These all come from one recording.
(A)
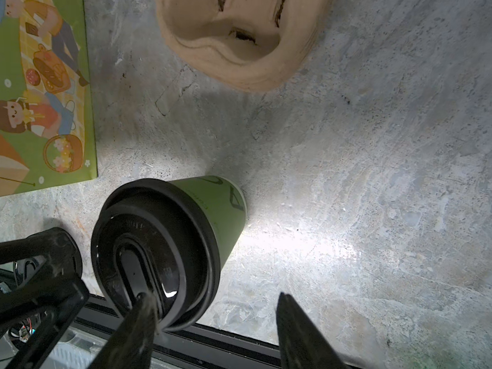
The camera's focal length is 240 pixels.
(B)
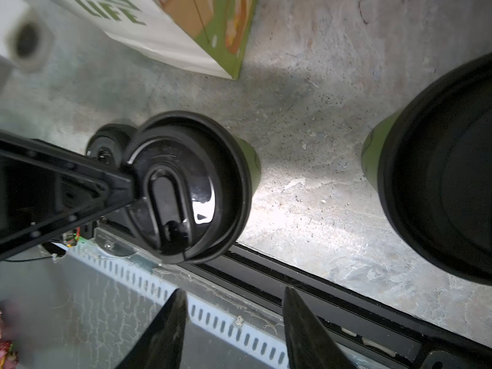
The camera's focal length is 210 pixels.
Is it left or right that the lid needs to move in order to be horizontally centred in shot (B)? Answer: left
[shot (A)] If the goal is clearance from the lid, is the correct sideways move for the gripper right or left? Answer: right
